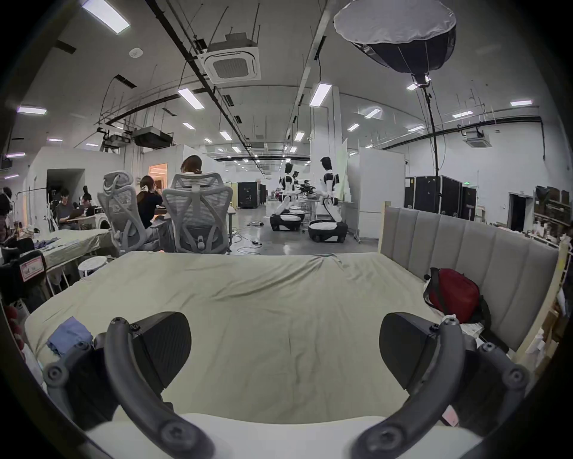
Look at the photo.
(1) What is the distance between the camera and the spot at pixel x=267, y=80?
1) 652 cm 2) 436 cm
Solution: 2
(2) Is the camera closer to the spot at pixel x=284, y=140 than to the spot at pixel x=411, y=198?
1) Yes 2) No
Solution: 2
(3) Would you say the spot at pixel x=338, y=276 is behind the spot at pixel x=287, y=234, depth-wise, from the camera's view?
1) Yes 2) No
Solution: 2
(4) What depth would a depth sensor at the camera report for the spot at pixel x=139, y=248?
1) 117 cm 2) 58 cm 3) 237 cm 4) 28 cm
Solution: 1
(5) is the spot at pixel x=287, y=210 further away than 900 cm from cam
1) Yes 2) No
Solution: 2
